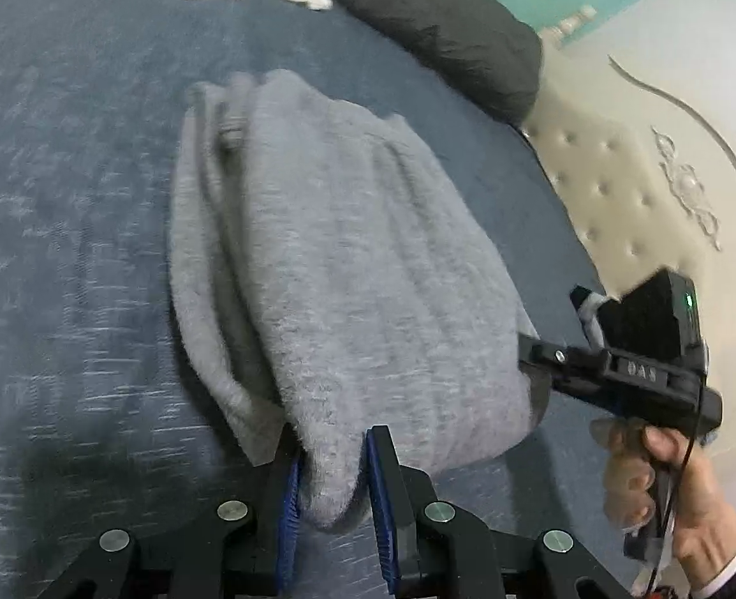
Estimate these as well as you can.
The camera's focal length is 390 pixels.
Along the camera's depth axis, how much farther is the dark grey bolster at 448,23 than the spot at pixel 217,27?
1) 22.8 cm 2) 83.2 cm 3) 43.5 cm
3
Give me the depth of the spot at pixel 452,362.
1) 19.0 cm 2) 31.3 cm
1
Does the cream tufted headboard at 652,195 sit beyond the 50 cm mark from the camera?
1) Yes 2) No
1
